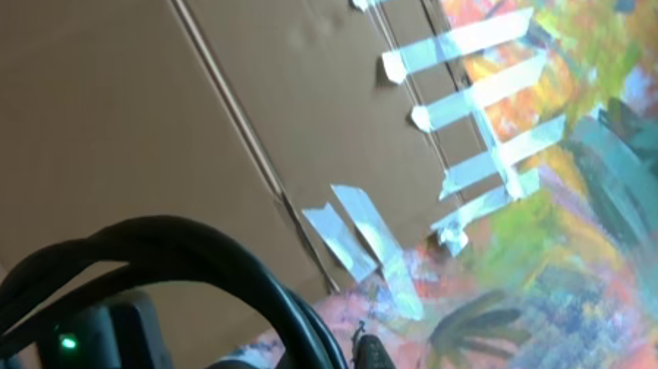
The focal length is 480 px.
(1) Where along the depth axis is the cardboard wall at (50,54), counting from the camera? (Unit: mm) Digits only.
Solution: 730
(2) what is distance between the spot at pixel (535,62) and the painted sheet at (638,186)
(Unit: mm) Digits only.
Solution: 394
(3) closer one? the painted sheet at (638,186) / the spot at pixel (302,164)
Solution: spot at pixel (302,164)
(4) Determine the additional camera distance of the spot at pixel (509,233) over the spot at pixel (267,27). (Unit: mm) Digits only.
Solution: 179
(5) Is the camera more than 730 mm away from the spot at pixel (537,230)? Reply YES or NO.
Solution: YES.
